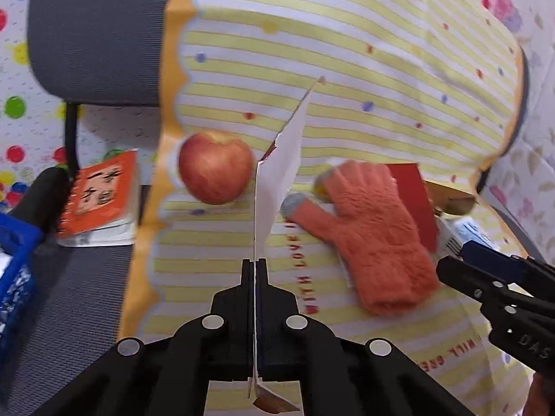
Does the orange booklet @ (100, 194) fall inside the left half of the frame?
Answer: yes
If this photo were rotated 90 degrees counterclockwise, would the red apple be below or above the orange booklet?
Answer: above
